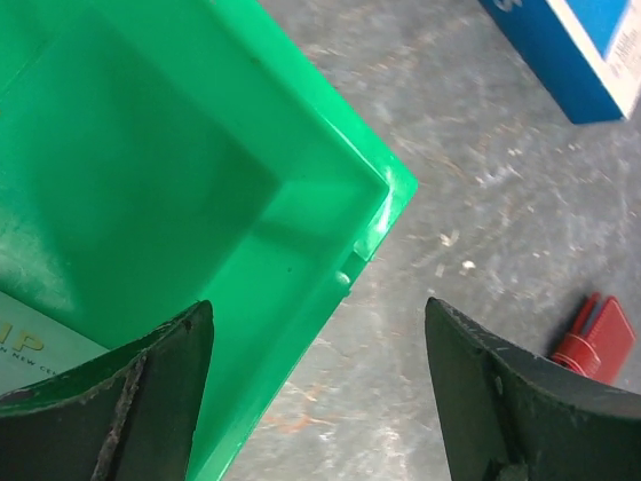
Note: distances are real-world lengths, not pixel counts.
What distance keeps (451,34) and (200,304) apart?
0.198 meters

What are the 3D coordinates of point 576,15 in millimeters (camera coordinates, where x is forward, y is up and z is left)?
(241, 121, -138)

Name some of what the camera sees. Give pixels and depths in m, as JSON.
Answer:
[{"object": "pale credit card", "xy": [8, 336], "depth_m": 0.152}]

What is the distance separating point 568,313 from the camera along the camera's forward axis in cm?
33.1

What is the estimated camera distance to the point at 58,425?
0.202ft

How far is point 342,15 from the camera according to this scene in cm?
21.1

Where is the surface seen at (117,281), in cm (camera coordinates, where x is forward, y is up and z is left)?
(17.8, -1.6, 8.1)

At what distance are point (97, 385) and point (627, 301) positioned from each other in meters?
0.418

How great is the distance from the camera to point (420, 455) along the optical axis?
27.6cm

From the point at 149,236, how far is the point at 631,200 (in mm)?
359

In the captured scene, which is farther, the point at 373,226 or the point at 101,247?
the point at 101,247

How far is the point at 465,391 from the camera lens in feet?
0.348

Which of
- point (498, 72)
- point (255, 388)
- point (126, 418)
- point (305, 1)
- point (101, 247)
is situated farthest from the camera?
point (498, 72)

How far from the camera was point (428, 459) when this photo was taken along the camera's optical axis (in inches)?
11.05

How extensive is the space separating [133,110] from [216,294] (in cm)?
7.9

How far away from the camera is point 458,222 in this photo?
10.37 inches

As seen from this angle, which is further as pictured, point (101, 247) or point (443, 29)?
point (443, 29)

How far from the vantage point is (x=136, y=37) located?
0.165 m
